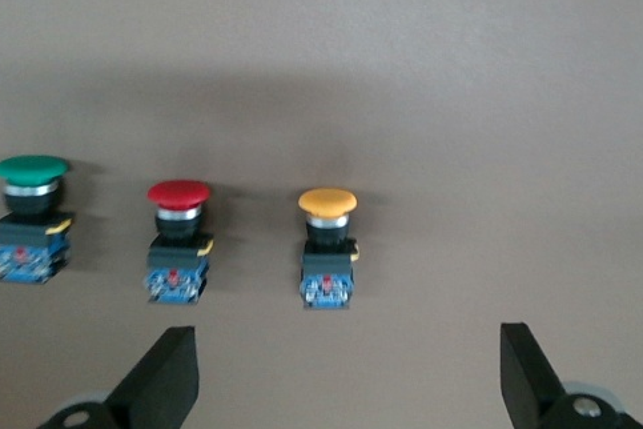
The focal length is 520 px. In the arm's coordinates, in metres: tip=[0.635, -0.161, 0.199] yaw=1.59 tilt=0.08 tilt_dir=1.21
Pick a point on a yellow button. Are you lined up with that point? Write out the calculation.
Yellow button: pixel (321, 203)
Going straight down, the gripper lands at: (342, 189)
Offset right in the image ≈ -0.014 m
Offset up in the image ≈ -0.006 m
Image right, in the arm's axes = (cos(yaw), sin(yaw)) = (cos(1.59), sin(1.59)) = (-0.019, 1.000)
Image up, in the arm's axes = (-sin(yaw), cos(yaw)) = (-1.000, -0.019)
Move = offset right × image right + offset up × image up = -0.014 × (-0.019, 1.000) + (-0.006) × (-1.000, -0.019) = (0.006, -0.014) m
Goal = tip + move = (0.635, -0.161) + (0.006, -0.014) = (0.641, -0.175) m
Length of the move = √(0.006² + (-0.014)²) = 0.015 m
Lined up (within 0.02 m)? 0.015 < 0.02, so yes
